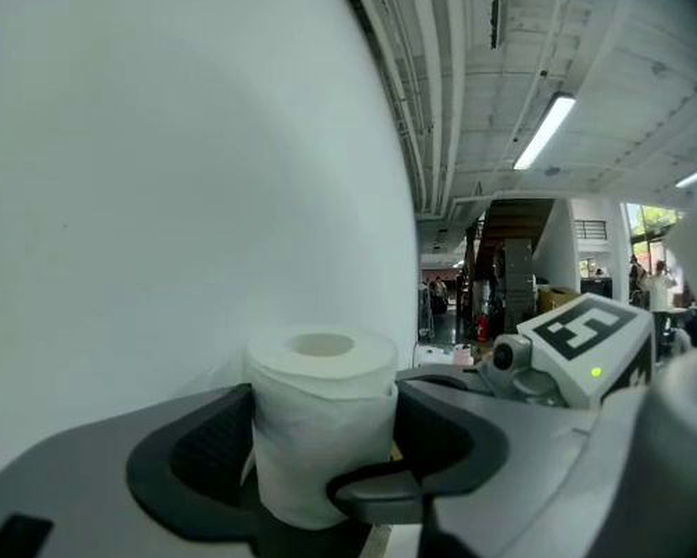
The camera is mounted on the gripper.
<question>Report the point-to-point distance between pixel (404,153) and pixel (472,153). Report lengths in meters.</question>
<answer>Approximately 1.06 m.</answer>
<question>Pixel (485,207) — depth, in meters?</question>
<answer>Approximately 3.38 m.</answer>
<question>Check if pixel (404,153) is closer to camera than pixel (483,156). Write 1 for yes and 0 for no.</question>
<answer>1</answer>
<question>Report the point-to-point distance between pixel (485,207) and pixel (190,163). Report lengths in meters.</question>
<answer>Approximately 4.31 m.</answer>
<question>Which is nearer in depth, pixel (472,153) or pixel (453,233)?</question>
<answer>Pixel (472,153).</answer>
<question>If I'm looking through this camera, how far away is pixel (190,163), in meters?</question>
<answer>Approximately 0.10 m.</answer>
